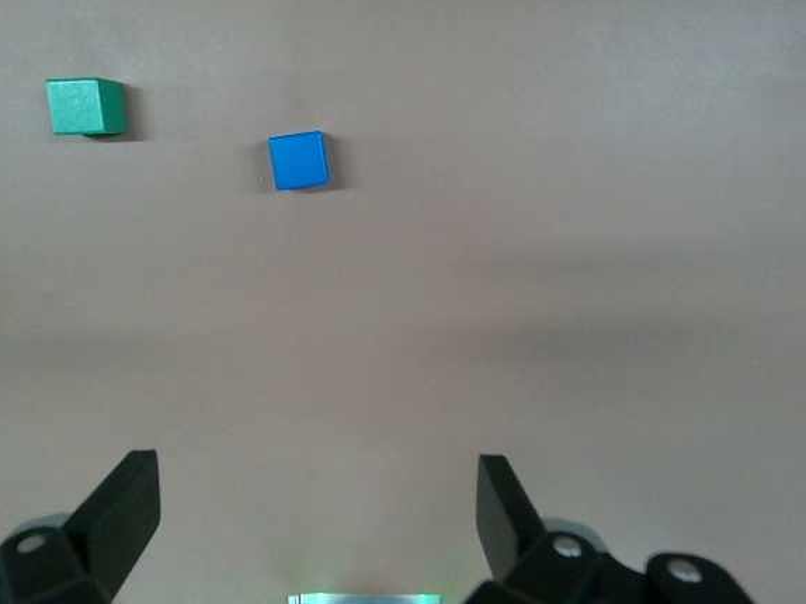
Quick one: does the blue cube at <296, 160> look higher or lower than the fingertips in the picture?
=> higher
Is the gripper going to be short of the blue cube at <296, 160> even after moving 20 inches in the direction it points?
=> nope
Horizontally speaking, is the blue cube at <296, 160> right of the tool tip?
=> nope
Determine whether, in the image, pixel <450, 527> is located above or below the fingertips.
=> below
